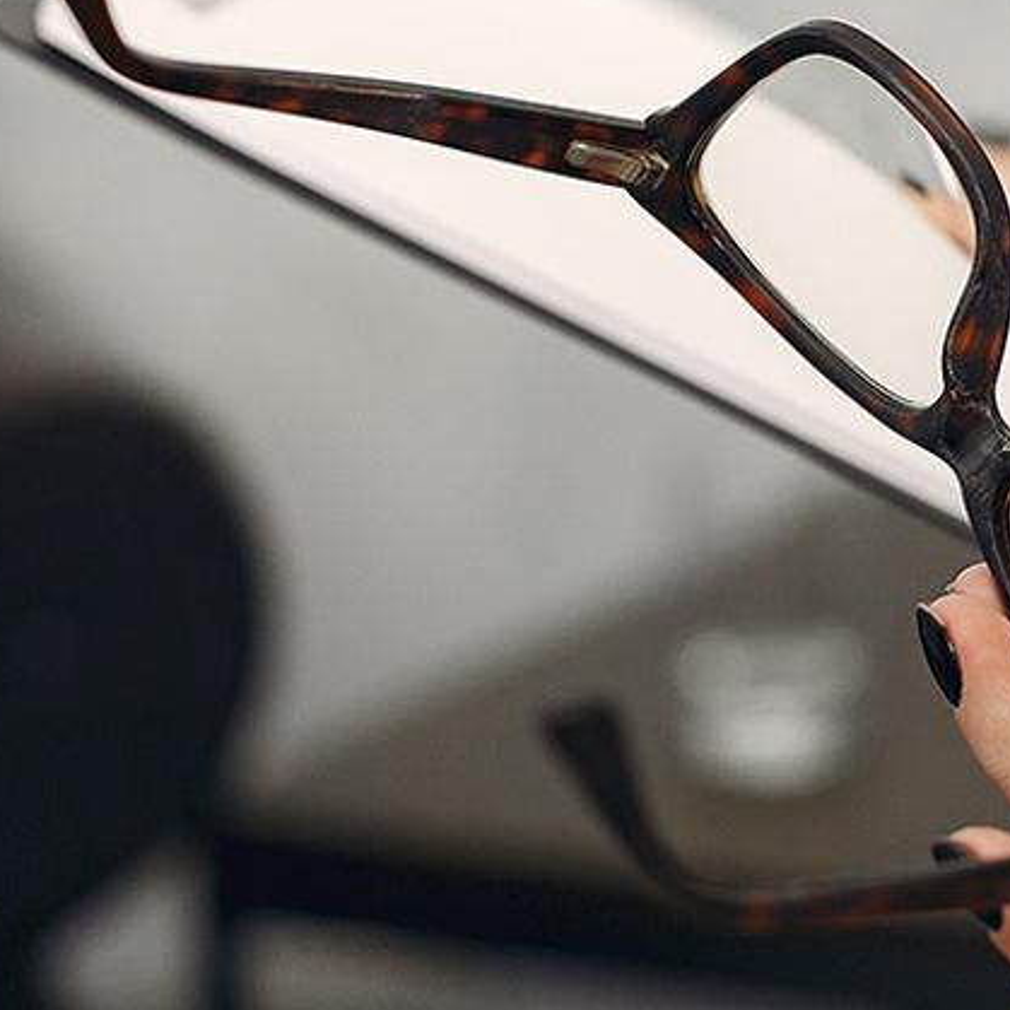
In this image, the depth of the eyeglasses is roughly 24.0in.
The 3D distance between the eyeglass lens located at <837, 218> and the eyeglasses located at <868, 350> comes to 0.9in.
Along the camera's viewing axis, the eyeglass lens located at <837, 218> is 24.4in out.
